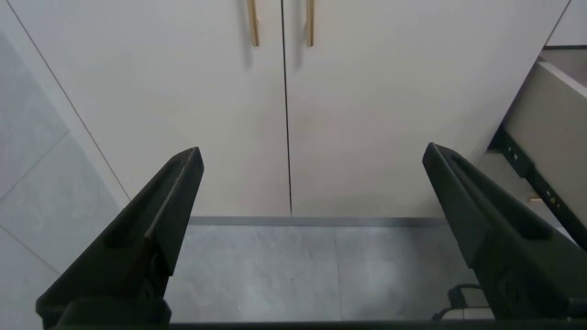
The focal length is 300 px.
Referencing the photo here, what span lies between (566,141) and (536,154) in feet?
0.206

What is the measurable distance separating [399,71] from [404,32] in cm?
6.0

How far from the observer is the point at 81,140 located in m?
0.587

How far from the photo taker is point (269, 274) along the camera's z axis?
29.20 inches

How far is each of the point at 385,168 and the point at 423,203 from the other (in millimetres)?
162

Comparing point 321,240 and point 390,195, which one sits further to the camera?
point 321,240

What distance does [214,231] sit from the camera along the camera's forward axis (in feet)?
2.712

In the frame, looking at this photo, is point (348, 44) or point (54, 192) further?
point (54, 192)

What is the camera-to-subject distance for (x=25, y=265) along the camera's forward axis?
1.654 ft

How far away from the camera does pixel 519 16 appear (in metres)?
0.409

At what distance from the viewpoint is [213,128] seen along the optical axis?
557 millimetres

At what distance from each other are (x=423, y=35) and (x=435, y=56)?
0.042m

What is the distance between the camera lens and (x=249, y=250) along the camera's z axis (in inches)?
31.01

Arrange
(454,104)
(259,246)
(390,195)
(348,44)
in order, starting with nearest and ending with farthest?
(348,44)
(454,104)
(390,195)
(259,246)

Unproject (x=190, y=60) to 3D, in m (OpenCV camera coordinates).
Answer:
(-0.158, -0.166, 0.466)

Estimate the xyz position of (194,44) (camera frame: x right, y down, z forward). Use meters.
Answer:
(-0.145, -0.185, 0.448)

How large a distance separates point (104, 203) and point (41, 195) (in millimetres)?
154

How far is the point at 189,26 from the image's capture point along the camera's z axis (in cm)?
42.9

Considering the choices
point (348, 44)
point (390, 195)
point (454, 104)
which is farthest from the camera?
point (390, 195)

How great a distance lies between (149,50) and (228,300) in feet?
1.824

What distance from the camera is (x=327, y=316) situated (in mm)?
674

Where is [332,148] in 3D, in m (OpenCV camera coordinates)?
(0.081, -0.036, 0.582)

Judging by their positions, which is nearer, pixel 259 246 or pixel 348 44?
pixel 348 44
